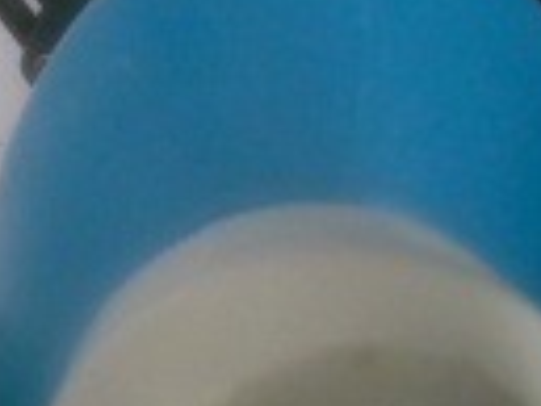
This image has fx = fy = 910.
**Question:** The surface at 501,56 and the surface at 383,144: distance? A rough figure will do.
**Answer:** 2 centimeters

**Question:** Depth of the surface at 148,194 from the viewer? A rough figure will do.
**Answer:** 9 centimeters

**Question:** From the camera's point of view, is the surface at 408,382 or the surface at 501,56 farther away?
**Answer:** the surface at 501,56

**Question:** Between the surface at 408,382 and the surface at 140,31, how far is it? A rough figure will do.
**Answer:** 5 centimeters

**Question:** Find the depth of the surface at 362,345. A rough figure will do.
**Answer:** 6 centimeters

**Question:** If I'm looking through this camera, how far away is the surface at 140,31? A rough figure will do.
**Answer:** 10 centimeters

